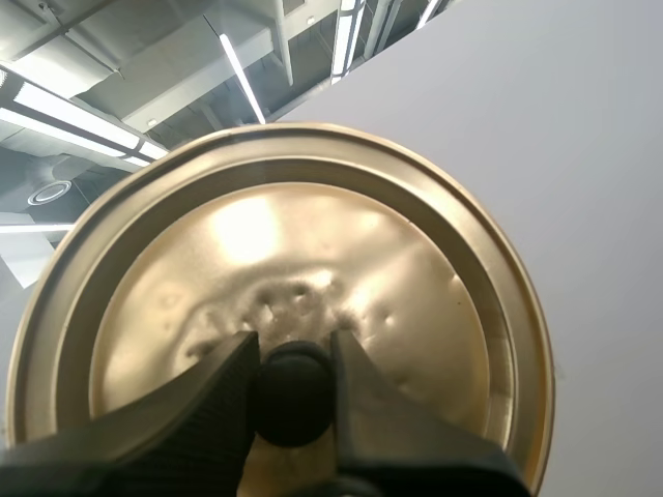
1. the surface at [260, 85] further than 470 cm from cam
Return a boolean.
false
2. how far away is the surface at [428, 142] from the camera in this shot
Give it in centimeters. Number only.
39.4
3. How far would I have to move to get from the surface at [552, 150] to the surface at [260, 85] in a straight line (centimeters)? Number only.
359.7
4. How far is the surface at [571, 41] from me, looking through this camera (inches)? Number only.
15.8
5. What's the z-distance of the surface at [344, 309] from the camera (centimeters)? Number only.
14.2
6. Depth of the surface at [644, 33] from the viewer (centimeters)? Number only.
40.4
